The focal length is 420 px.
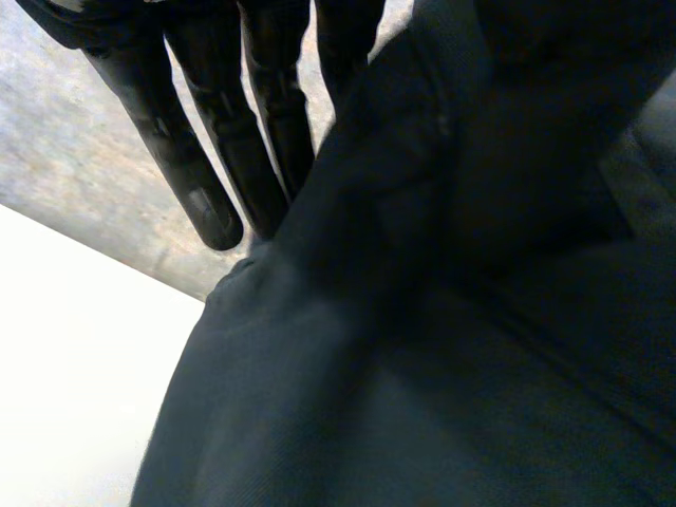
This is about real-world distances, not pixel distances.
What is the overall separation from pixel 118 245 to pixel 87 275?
0.05 meters

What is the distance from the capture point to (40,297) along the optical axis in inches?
14.11

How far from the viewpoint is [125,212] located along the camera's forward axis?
433mm

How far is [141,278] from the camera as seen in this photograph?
43.2 cm

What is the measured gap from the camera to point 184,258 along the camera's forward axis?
0.46 metres

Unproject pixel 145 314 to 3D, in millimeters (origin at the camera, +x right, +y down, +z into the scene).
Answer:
(-191, 56, 407)

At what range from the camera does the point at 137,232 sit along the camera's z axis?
440 mm

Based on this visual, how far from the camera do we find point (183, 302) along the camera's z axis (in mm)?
443

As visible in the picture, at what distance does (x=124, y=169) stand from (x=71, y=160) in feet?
0.16

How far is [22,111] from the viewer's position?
0.40 m

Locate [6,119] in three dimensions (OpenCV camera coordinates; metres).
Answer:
(-0.318, -0.131, 0.393)

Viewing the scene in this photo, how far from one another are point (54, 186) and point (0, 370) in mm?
187

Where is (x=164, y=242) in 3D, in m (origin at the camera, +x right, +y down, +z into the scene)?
(-0.189, -0.016, 0.448)

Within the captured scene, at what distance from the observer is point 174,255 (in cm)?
45.3

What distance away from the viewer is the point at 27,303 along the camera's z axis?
35.0 cm

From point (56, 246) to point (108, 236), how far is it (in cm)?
4.9

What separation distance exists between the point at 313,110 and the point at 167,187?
0.18 m

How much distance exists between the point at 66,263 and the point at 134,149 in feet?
0.43
